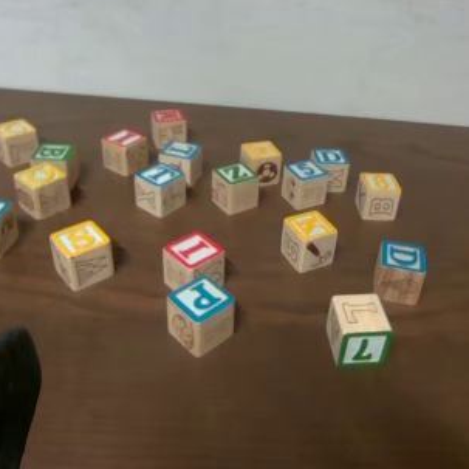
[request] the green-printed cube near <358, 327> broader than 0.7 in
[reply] yes
